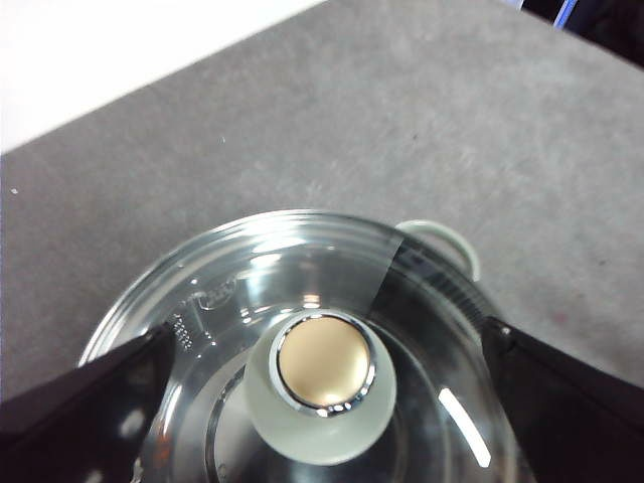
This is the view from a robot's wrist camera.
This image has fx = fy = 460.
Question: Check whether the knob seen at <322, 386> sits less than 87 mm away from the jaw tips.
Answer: yep

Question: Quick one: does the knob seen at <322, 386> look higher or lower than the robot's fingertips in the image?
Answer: lower

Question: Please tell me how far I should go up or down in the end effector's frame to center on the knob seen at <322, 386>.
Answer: 53 mm down

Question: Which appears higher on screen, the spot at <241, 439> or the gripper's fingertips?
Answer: the gripper's fingertips

